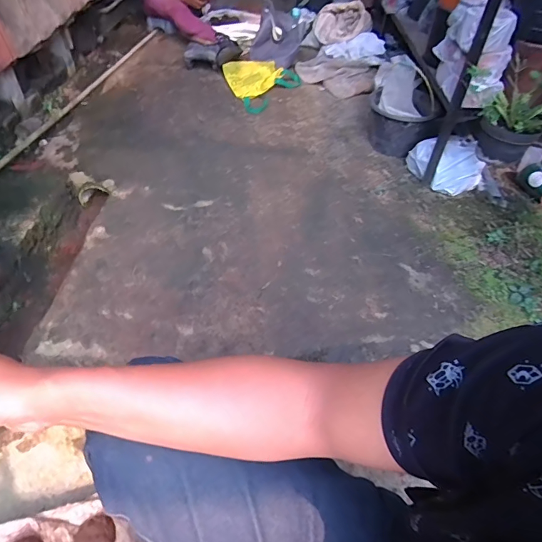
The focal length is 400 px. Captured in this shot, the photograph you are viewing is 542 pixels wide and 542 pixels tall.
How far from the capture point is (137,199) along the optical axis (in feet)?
4.704

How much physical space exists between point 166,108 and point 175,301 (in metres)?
1.211

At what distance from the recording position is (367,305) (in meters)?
1.172

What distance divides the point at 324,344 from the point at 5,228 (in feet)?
3.676

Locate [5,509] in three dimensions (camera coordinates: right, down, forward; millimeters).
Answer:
(-494, 445, 749)

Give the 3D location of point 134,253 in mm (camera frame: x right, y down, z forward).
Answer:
(-425, -56, 1254)

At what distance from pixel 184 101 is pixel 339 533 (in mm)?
1995

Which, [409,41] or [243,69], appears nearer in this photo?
[409,41]

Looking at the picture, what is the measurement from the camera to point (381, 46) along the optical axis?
83.24 inches

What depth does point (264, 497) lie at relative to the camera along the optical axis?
1.271 ft

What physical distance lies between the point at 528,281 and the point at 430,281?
0.315 metres

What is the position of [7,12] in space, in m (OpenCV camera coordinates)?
(-1.054, -1.034, 1.609)

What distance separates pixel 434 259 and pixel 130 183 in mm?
1187

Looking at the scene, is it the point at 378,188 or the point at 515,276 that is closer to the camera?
the point at 515,276

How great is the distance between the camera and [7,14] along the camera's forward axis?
1.611 meters

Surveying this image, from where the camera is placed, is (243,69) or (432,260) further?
(243,69)

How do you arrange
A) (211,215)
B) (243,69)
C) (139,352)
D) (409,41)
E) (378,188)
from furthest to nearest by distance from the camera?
1. (243,69)
2. (409,41)
3. (378,188)
4. (211,215)
5. (139,352)

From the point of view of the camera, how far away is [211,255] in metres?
1.260

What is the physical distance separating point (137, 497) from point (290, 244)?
103.3cm

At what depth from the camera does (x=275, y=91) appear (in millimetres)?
2105

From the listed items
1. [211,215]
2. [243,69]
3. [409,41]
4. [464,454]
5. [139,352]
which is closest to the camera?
[464,454]

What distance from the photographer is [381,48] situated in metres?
2.120

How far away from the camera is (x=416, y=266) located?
1.273 meters
